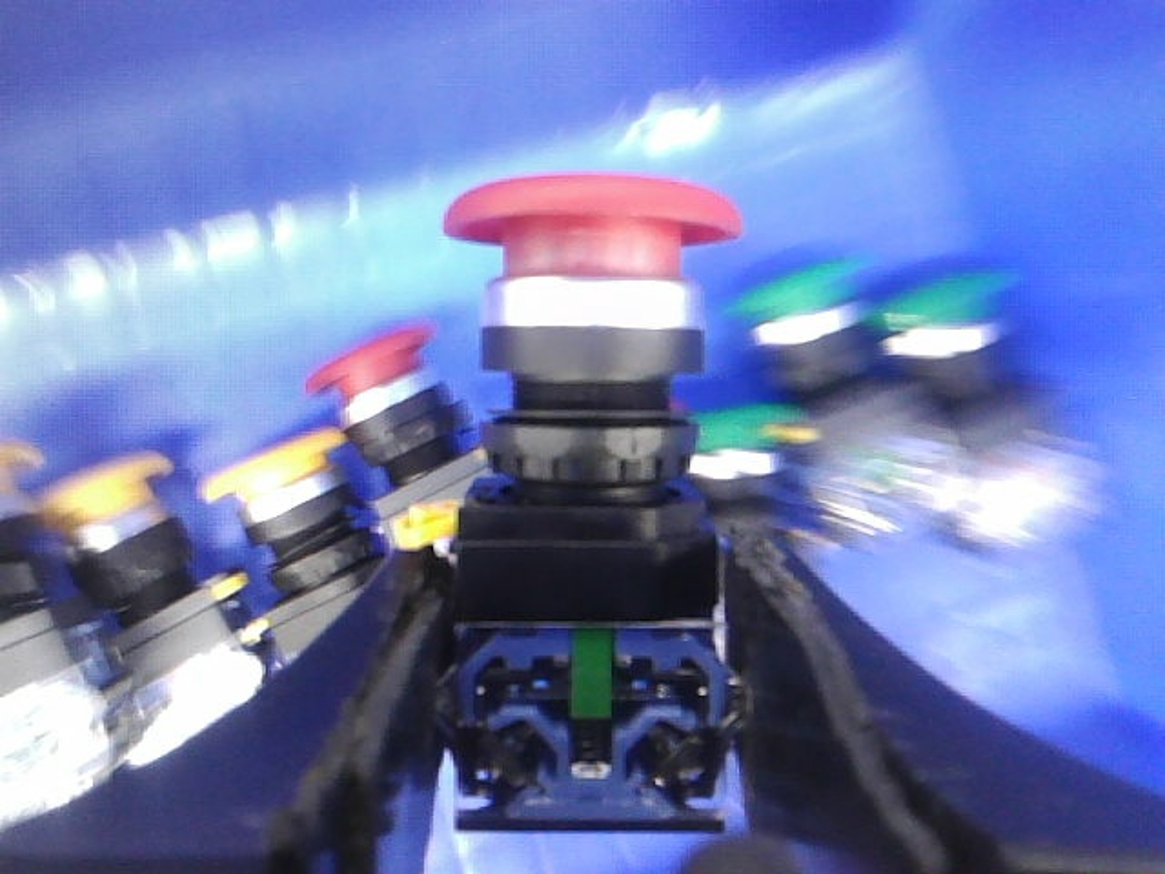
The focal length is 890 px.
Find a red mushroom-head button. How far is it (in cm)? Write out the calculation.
Position in the image: (579, 223)
Opposite edges: (445, 223), (739, 227)
Apparent size = √((739 - 445)² + (227 - 223)²) = 294 px
Physical size ≈ 3.7 cm
Depth = focal length × physical size / apparent size = 890 × 3.7 / 294 = 11.2 cm
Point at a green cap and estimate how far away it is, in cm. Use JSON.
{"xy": [960, 299], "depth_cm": 26.6}
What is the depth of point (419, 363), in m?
0.267
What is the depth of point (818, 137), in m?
0.302
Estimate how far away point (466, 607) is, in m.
0.110
